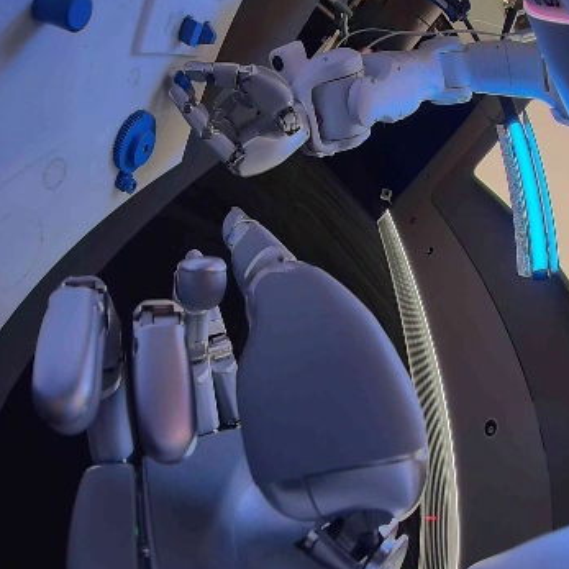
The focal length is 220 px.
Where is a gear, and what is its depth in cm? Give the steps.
Pixel: (133, 143)
Edge pixels: (118, 170), (150, 116)
Size in the image = sqrt((150 - 118)^2 + (170 - 116)^2) = 63 px
True size: about 5.8 cm
Depth = focal length * true size / size in the image = 220 * 5.8 / 63 = 20.3 cm
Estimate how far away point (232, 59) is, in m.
0.292
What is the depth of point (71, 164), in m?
0.139
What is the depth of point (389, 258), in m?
2.597
